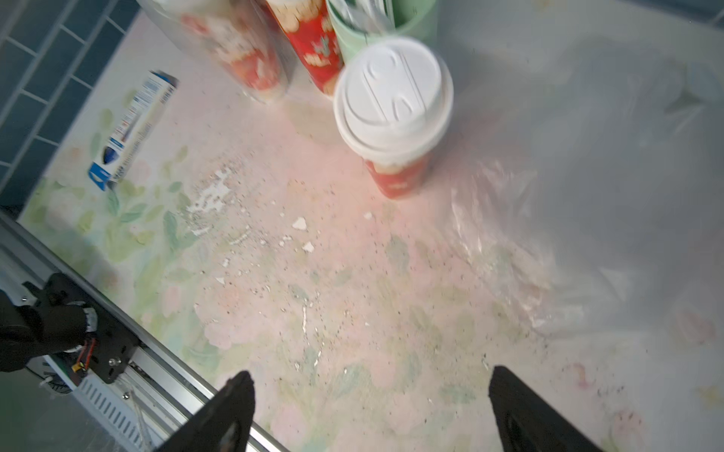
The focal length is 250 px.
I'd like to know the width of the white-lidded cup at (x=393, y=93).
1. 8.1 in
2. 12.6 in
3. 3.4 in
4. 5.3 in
3
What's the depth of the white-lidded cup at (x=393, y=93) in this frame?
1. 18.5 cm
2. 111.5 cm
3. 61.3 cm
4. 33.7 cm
1
